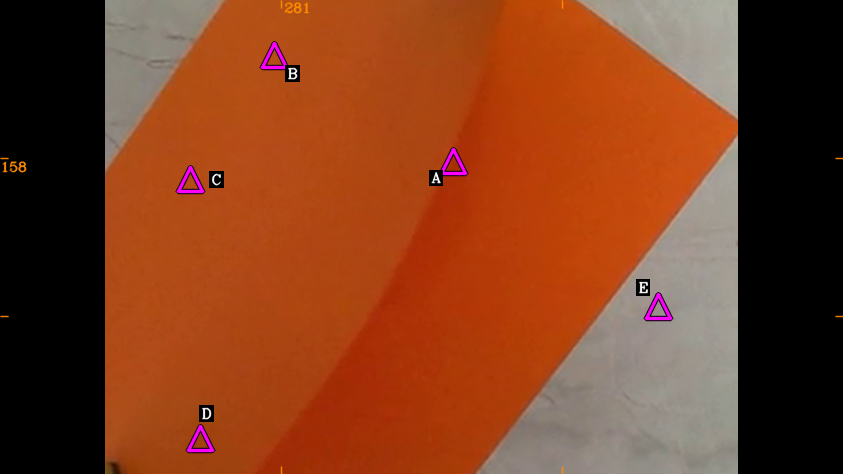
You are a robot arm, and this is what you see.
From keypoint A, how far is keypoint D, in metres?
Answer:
~0.071 meters.
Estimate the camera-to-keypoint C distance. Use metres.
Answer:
~0.144 meters.
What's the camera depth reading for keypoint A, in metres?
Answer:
~0.154 meters.
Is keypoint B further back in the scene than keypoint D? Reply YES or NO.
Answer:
YES.
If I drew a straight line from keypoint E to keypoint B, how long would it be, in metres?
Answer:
~0.086 meters.
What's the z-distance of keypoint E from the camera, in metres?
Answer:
~0.153 meters.
